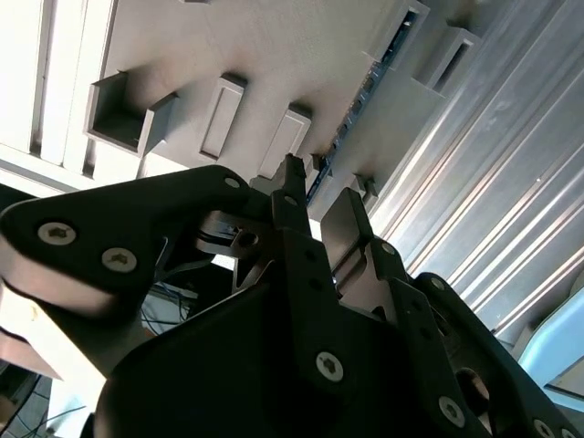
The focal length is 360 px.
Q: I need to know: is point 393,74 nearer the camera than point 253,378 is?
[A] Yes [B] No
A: B
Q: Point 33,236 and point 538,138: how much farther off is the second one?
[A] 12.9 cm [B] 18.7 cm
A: B
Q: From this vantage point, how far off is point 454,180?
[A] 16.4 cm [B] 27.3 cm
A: B
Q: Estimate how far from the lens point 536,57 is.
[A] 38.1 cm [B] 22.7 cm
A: B
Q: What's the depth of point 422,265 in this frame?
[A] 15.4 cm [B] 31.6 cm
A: B
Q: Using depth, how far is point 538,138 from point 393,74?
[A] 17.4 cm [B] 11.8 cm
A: B
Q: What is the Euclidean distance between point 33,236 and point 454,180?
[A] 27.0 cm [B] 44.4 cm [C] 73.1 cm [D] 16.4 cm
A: A
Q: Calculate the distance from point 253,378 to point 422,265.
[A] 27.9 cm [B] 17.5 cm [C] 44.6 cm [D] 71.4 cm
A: A
